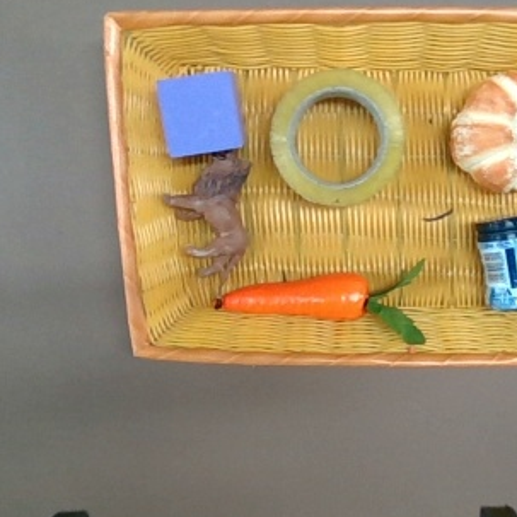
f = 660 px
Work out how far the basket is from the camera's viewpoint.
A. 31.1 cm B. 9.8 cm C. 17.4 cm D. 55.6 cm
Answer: D. 55.6 cm
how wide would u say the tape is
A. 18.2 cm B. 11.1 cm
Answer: B. 11.1 cm
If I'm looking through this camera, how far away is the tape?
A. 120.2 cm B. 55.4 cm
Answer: B. 55.4 cm
